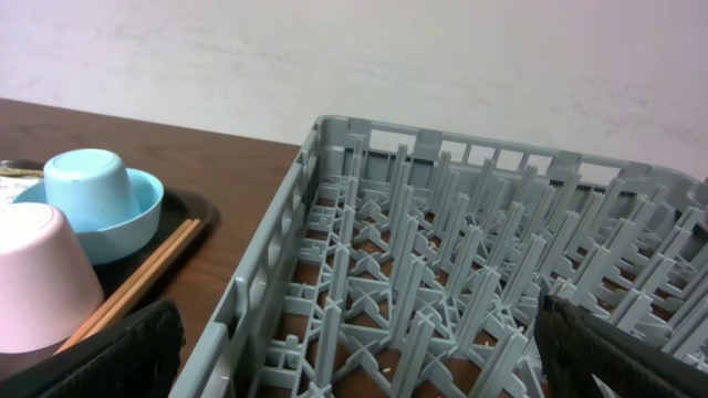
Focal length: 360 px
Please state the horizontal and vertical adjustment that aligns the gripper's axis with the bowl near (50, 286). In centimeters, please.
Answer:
20.0cm to the left, 8.1cm down
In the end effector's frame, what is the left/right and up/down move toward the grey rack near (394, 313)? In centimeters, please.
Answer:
3.4cm to the right, 13.0cm down
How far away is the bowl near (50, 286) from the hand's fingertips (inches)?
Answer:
9.7in
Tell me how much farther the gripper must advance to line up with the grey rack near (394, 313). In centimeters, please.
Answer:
14.8cm
